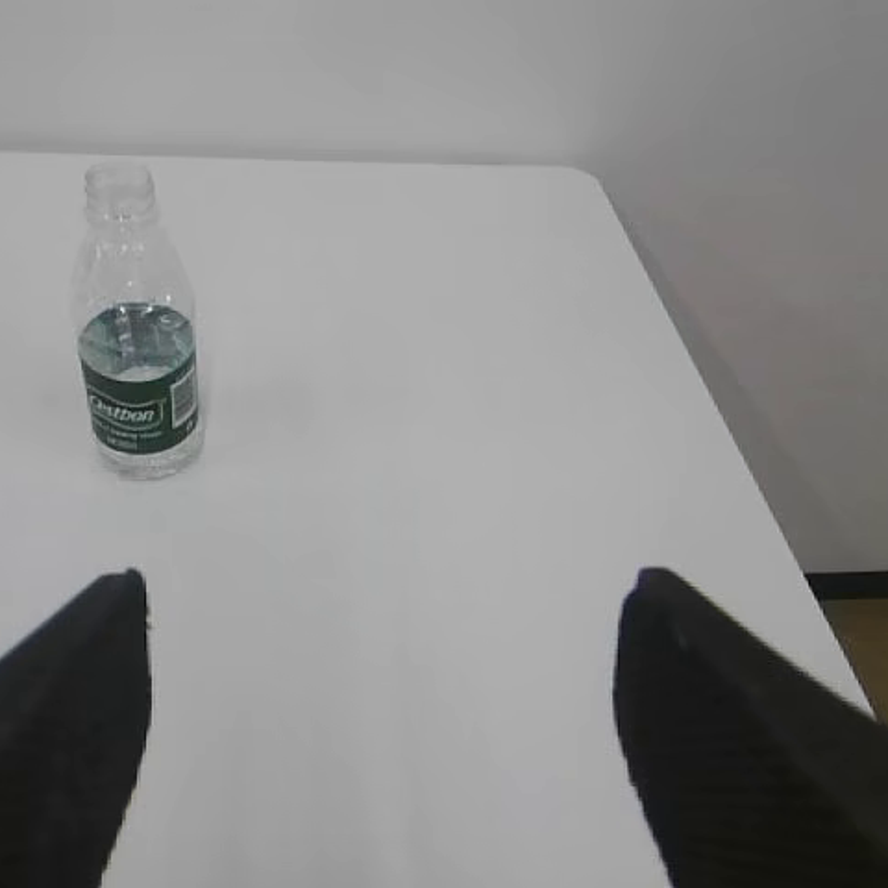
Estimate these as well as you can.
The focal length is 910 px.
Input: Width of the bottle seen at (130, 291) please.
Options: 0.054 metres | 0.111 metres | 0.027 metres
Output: 0.054 metres
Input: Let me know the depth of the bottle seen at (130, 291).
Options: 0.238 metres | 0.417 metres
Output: 0.417 metres
